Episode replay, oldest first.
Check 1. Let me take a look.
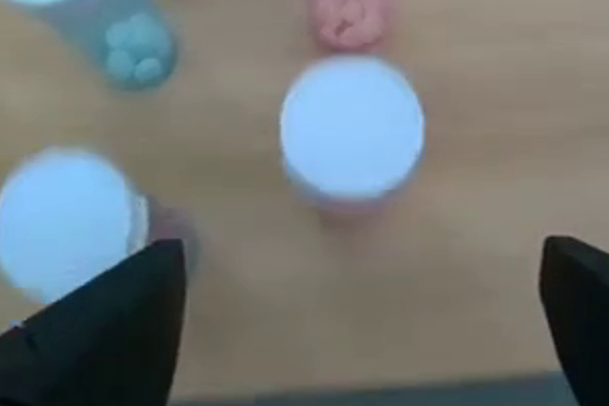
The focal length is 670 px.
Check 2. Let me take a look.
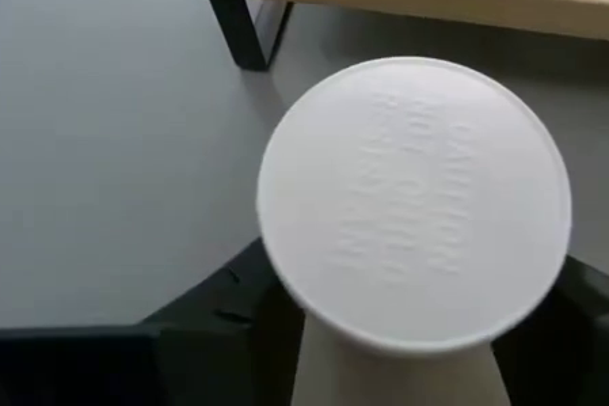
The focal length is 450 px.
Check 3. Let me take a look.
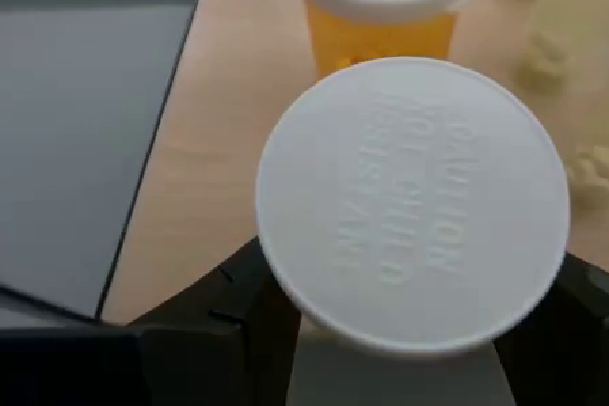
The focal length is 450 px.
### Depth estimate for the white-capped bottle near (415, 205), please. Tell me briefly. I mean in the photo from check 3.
0.062 metres, roughly.

